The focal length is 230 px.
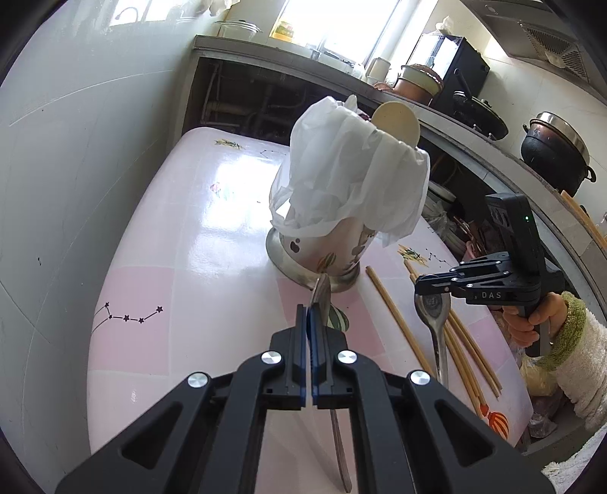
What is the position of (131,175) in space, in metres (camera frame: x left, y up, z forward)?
(0.573, 0.267, 0.587)

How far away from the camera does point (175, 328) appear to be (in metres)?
0.154

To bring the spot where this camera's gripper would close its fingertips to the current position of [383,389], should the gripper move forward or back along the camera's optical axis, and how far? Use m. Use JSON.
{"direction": "back", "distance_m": 0.069}

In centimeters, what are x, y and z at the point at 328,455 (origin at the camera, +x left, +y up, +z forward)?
(-1.8, -14.5, 12.4)

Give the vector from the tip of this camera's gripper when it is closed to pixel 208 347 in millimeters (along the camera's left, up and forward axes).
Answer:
(71, -33, 25)

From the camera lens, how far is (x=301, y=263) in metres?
0.239

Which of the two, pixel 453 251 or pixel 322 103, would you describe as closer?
pixel 322 103

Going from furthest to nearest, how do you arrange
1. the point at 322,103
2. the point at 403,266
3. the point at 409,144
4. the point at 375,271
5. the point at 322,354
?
the point at 403,266
the point at 375,271
the point at 409,144
the point at 322,103
the point at 322,354

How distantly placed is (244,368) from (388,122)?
0.229 m

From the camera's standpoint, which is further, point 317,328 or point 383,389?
point 317,328

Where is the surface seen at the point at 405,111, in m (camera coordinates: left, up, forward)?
(-0.095, 0.135, 0.172)

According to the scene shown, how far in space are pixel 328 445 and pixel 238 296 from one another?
14.7 cm

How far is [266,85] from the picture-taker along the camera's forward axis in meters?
1.119

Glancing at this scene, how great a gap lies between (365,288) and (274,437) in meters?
0.194

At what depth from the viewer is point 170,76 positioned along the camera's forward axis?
0.593m

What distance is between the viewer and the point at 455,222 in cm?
72.9

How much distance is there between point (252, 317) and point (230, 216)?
139mm

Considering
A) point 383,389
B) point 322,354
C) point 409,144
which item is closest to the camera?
point 383,389

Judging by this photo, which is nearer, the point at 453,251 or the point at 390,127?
the point at 390,127

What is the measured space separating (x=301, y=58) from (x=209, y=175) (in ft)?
3.060

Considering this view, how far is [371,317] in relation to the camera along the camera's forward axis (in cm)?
24.1

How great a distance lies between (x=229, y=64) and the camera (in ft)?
3.404

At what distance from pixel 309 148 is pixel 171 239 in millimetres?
163

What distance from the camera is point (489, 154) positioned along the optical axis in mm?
441

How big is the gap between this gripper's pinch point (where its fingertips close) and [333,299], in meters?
0.116

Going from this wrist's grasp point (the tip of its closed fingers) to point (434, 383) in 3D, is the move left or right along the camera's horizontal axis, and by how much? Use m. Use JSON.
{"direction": "right", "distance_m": 0.044}

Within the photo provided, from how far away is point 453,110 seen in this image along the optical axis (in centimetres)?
70.9
